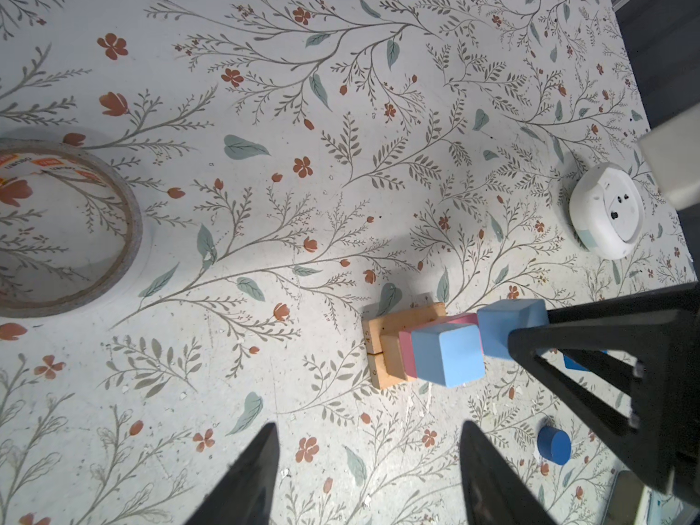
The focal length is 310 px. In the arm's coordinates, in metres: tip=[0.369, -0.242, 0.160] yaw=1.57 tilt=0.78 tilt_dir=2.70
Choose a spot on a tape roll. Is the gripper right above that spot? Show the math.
Tape roll: pixel (29, 230)
Where the gripper would land: (285, 383)
Offset right in the image: about -0.151 m
Offset up in the image: about 0.087 m
Image right, in the arm's axes = (cos(yaw), sin(yaw)) = (cos(1.57), sin(1.57)) = (0.001, 1.000)
Image up, in the arm's axes = (-sin(yaw), cos(yaw)) = (-1.000, 0.001)
Move = offset right * image right + offset up * image up = -0.151 * (0.001, 1.000) + 0.087 * (-1.000, 0.001) = (-0.087, -0.151) m
Target = tip + move = (0.369, -0.242) + (-0.087, -0.151) = (0.282, -0.393) m
Length of the move = sqrt((-0.087)^2 + (-0.151)^2) = 0.174 m
Lined up (within 0.02 m)? 0.174 >= 0.02, so no
